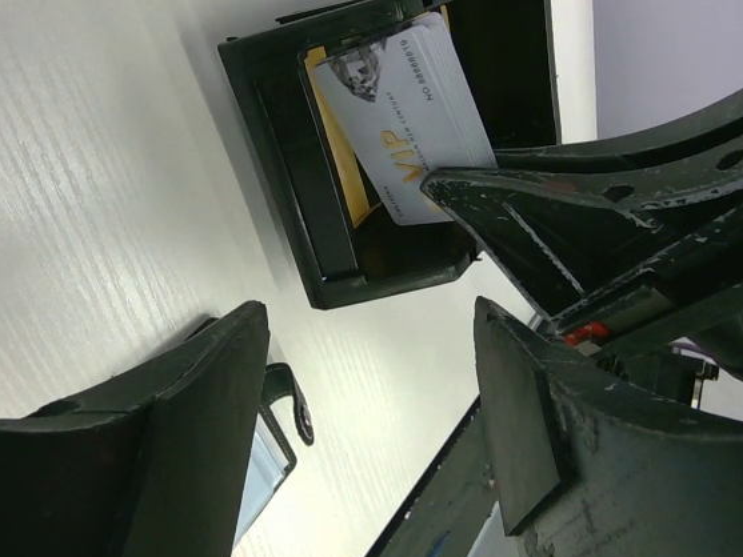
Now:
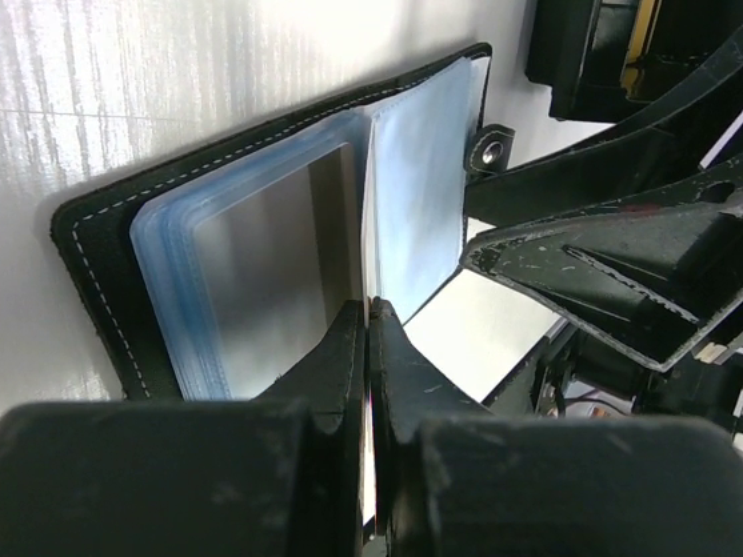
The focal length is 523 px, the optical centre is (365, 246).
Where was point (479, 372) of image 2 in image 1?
[397, 464]
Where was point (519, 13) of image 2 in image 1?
[266, 224]
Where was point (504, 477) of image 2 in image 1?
on the gripper
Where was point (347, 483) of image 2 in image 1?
on the gripper
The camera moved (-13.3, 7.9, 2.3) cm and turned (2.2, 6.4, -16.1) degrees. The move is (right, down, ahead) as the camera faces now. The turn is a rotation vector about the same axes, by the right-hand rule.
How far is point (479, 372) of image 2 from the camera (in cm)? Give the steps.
Match in image 1: (397, 464)
Lens distortion: small
Without the rotation = (397, 464) rotated by (-2.2, -6.4, 16.1) degrees = (273, 481)
Parallax in x = 273 - 479 = -206 px
Pixels from centre = 273 - 365 = -92 px
Depth = (focal length * move right - pixels from centre * move ahead) / parallax = (523 * (-13.3) - (-92) * 2.3) / (-206) = (-6955.9 - (-211.6)) / (-206) = -6744.3 / (-206) = 32.7 cm
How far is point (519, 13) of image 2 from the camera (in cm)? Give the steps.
Match in image 1: (266, 224)
Lens distortion: small
Without the rotation = (266, 224) rotated by (-2.2, -6.4, 16.1) degrees = (212, 208)
Parallax in x = 212 - 519 = -307 px
Pixels from centre = 212 - 365 = -153 px
Depth = (focal length * move right - pixels from centre * move ahead) / parallax = (523 * (-13.3) - (-153) * 2.3) / (-307) = (-6955.9 - (-351.9)) / (-307) = -6604 / (-307) = 21.5 cm
